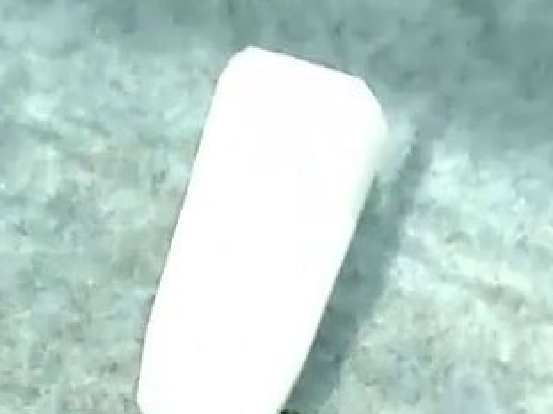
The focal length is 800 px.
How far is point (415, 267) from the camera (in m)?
0.131
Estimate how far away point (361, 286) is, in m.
0.132
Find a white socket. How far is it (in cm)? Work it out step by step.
Pixel: (269, 249)
Opposite edges: (173, 239), (333, 286)
Span in the image = √((333 − 173)² + (286 − 239)²) = 167 px
Real span ≈ 2.4 cm
Distance from the camera = focal length × real span ÷ span in the image = 800 × 2.4 ÷ 167 = 11.5 cm
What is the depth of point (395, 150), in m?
0.128
